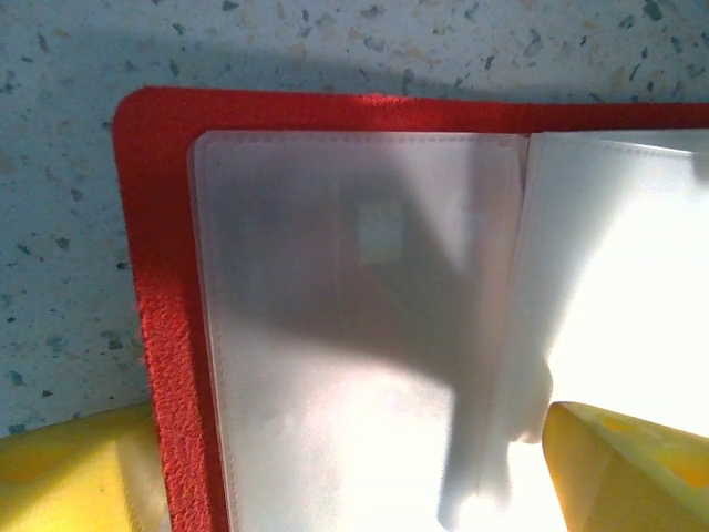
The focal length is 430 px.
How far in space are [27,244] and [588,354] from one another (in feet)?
0.36

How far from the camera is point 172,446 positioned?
70 millimetres

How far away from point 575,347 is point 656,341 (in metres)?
0.02

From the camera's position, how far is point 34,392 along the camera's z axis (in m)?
0.09

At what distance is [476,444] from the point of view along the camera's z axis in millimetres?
94

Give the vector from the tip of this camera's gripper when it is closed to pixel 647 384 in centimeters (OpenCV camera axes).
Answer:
(6.3, -0.8, 0.1)

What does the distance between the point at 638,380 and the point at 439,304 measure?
5.1 centimetres

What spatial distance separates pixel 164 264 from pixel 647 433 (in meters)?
0.08

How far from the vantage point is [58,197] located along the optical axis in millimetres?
78

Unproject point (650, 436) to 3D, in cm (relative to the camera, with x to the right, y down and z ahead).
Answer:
(5.1, 2.9, 7.3)

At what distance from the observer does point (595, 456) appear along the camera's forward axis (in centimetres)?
7.4

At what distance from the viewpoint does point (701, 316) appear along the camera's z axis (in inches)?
3.67

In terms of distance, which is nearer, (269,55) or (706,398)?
(269,55)

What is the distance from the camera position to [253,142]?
64 mm

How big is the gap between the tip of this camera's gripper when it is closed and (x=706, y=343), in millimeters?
79

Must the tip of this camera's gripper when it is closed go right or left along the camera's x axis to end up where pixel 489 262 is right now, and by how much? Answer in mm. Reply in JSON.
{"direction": "right", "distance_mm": 25}

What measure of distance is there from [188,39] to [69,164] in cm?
3.1

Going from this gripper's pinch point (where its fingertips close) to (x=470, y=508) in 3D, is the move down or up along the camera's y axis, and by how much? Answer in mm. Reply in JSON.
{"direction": "down", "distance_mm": 24}

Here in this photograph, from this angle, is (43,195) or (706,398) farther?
(706,398)

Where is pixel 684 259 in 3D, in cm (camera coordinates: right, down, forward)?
(6.9, -0.1, 8.9)

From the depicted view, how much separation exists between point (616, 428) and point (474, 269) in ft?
0.12

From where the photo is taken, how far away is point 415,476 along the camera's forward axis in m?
0.09

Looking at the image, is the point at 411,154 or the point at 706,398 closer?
the point at 411,154

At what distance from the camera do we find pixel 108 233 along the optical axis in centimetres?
8.1

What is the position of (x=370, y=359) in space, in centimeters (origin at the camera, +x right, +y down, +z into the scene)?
(0.3, 1.7, 7.9)
